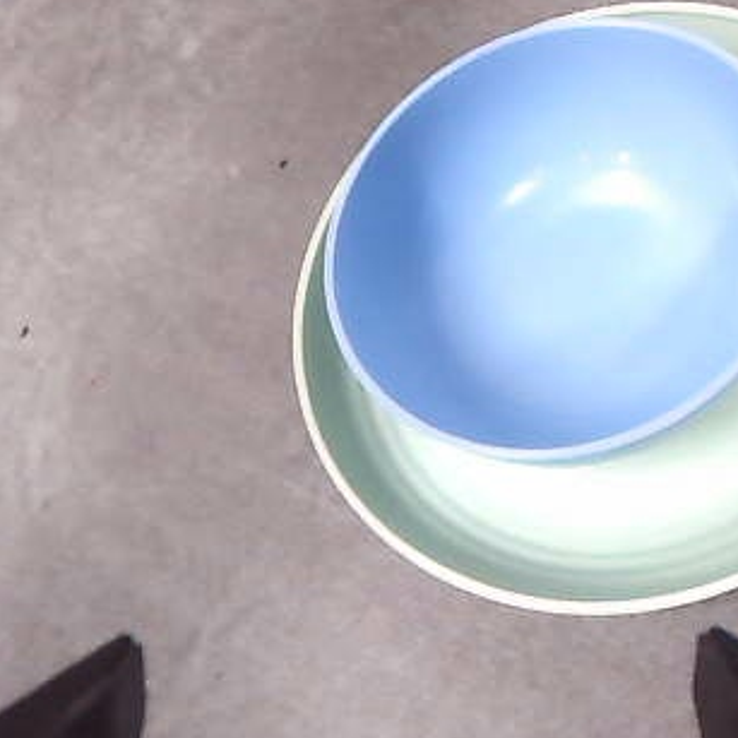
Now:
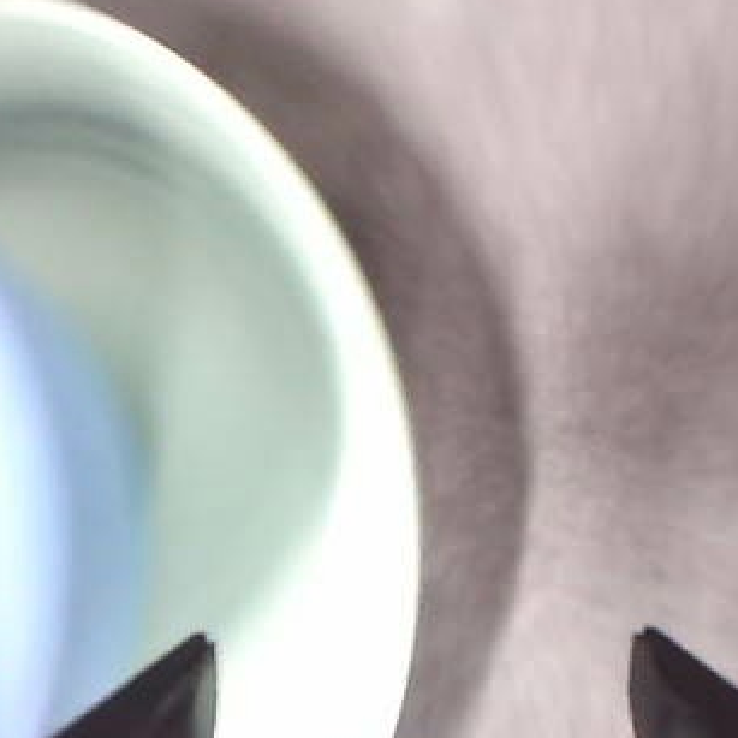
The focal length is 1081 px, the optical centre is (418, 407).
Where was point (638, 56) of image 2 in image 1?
out of view
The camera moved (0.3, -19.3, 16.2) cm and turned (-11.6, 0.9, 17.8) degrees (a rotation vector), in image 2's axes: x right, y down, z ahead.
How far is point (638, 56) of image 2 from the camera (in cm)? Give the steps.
In image 1: out of view, so can't triangulate
Depth by eye ≈ 17.9 cm
